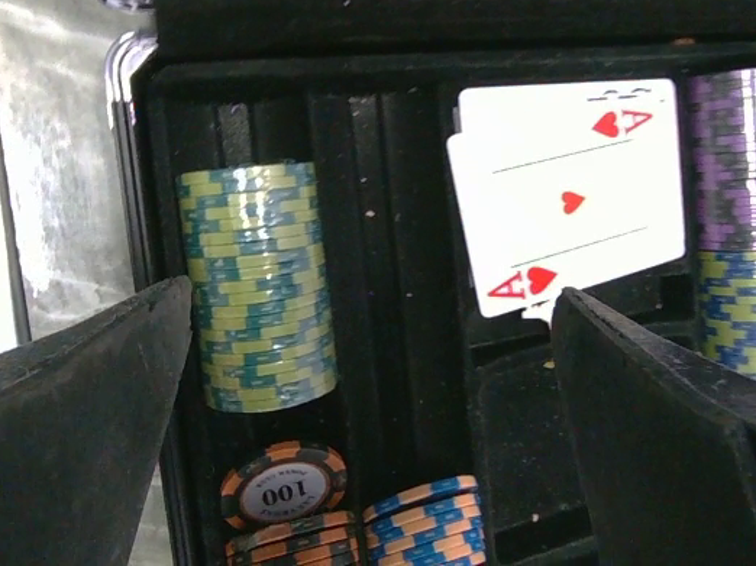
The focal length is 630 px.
### pointing line of jaws within 1cm of the case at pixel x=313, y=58
(yes/no)
no

### Depth reading at the case (cm)? Leave out the unit.
17.4

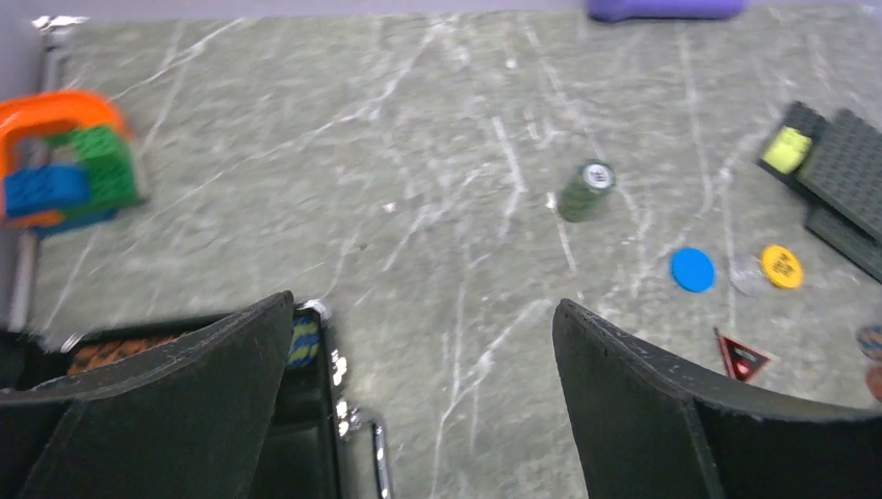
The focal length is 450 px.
### Depth reading at the blue disc (cm)? Leave out the unit.
48.6

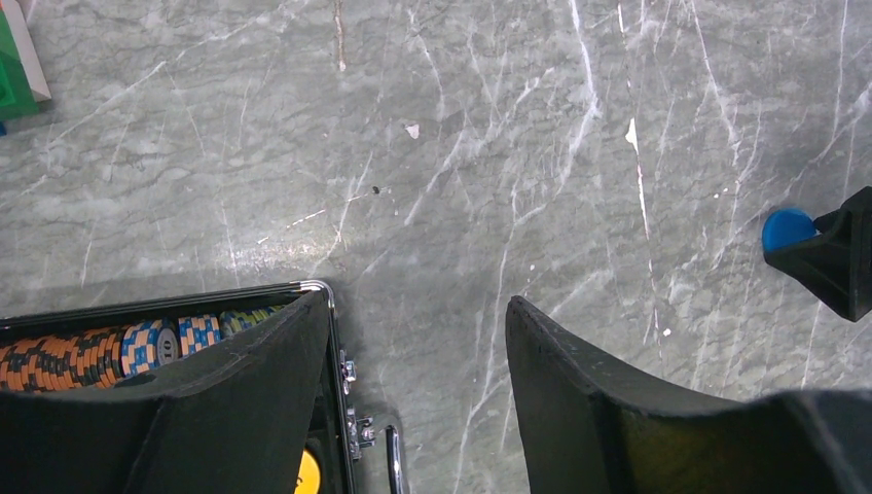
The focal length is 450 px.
### Depth reading at the yellow BIG BLIND disc at pixel x=310, y=472 (cm)? Leave out the unit.
29.7

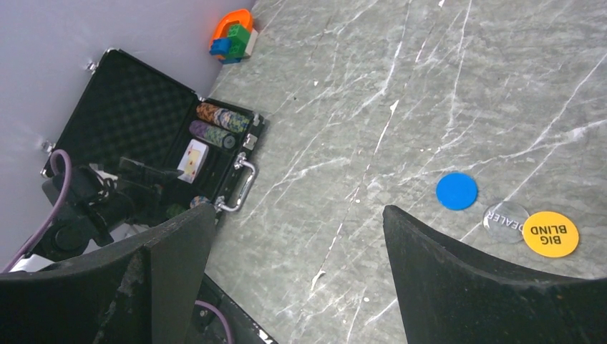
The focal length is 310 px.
### Depth reading at the blue disc (cm)? Leave out the unit.
41.2

